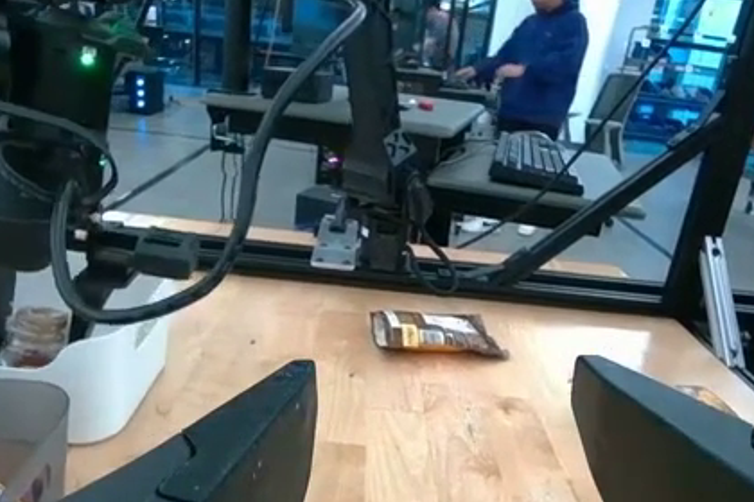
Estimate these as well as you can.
Q1. What's the approach distance from the fingertips to the packet near (408,330)?
A1. 38.2 cm.

